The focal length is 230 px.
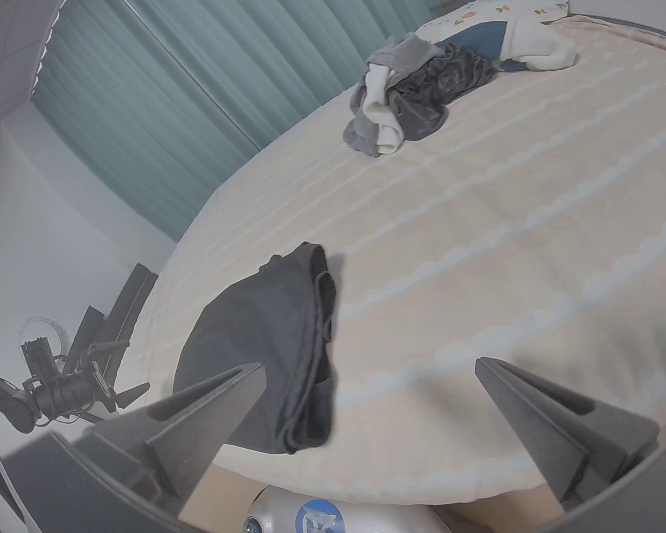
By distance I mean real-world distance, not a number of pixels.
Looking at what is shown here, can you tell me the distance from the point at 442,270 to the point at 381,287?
2.27 inches

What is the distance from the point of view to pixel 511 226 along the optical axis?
0.151 m

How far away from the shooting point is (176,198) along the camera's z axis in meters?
2.015

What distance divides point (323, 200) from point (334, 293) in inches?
7.78

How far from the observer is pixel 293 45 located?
1.070 meters

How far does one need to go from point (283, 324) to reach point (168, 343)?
0.460 metres

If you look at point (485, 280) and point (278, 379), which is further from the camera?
point (278, 379)

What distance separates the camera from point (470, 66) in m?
0.276

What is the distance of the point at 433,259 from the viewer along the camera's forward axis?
0.186m

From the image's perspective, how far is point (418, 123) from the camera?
297 millimetres

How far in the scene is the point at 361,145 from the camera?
377mm

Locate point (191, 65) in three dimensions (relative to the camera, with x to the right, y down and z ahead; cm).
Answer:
(-103.8, -133.9, 112.4)

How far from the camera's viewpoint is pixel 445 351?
0.460 ft

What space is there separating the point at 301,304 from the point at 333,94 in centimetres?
161.2

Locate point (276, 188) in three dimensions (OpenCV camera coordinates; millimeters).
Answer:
(-154, -203, 590)

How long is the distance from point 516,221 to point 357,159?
1.017ft

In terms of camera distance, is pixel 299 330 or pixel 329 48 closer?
pixel 299 330

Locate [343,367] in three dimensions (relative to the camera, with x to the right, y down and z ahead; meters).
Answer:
(0.007, 0.084, 0.186)

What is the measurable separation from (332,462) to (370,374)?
0.249 ft

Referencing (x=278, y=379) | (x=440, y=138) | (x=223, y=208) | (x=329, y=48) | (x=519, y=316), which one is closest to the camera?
(x=519, y=316)

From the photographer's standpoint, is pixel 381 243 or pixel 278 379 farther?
pixel 381 243

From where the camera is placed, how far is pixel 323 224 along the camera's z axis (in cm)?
33.1

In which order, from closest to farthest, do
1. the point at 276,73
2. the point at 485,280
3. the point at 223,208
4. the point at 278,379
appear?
1. the point at 485,280
2. the point at 278,379
3. the point at 223,208
4. the point at 276,73
